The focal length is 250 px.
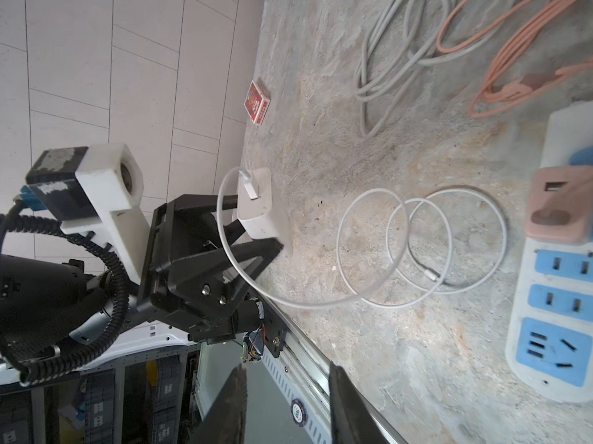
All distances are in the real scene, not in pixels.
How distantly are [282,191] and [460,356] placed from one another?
0.39 metres

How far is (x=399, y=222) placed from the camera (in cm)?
31.3

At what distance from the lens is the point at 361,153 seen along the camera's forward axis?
0.37 metres

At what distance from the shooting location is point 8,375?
0.717 ft

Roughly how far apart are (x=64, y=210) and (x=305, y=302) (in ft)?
1.20

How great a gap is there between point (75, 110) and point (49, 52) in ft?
0.33

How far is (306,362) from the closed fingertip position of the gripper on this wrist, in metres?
0.39

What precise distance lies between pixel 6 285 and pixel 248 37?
2.481 feet

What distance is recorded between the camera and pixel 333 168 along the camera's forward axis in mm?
412

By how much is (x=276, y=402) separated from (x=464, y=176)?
500 mm

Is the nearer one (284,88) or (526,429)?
(526,429)

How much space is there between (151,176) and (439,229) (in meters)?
0.67

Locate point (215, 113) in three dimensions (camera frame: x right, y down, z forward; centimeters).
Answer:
(-23.0, -28.1, 71.0)

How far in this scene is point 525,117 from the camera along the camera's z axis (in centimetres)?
22.7

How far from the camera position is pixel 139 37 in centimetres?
58.1

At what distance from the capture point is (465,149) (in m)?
0.26

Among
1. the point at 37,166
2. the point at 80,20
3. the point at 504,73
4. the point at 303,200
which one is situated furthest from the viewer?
the point at 80,20

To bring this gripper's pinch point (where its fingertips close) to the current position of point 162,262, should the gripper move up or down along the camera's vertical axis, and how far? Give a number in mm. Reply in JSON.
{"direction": "up", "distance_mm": 25}

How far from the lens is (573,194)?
0.488 ft

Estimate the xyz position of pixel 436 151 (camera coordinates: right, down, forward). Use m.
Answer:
(0.153, -0.072, 0.284)

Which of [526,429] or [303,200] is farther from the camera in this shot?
[303,200]

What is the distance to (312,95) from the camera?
46.5 cm

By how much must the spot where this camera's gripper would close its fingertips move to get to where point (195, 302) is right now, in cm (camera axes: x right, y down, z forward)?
(-7.9, 0.4, 10.2)

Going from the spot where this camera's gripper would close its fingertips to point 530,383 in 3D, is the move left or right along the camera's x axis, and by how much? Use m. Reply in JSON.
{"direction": "right", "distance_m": 0.178}

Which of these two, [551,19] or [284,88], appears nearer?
[551,19]

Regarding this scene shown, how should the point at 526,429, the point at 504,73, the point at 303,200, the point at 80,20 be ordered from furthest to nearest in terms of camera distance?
the point at 80,20
the point at 303,200
the point at 504,73
the point at 526,429

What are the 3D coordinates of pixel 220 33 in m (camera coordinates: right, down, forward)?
(-0.201, -0.458, 0.671)
